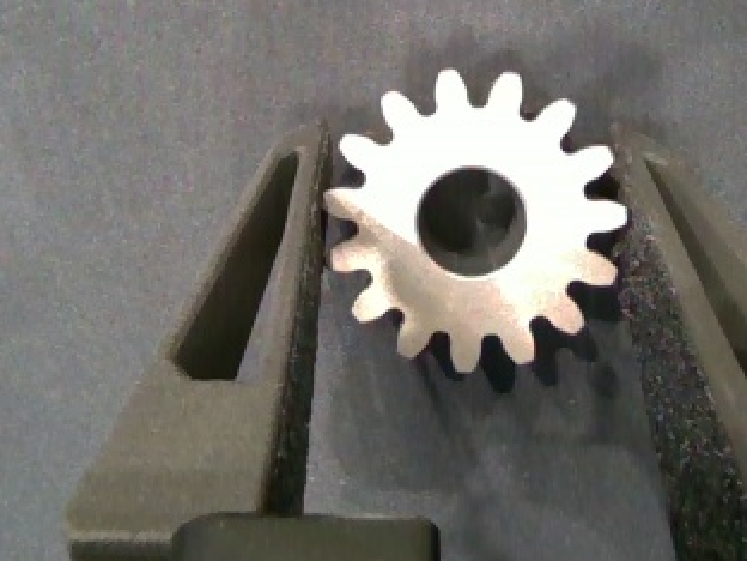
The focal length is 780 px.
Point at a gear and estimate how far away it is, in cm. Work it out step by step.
Location: (477, 274)
Opposite edges: (466, 88), (486, 334)
Size in pixels = sqrt((486 - 466)^2 + (334 - 88)^2) = 247 px
True size ≈ 3.7 cm
Distance from the camera = focal length * true size / size in pixels = 780 * 3.7 / 247 = 11.7 cm
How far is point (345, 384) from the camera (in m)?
0.14
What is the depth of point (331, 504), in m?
0.14
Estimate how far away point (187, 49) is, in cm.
13.1
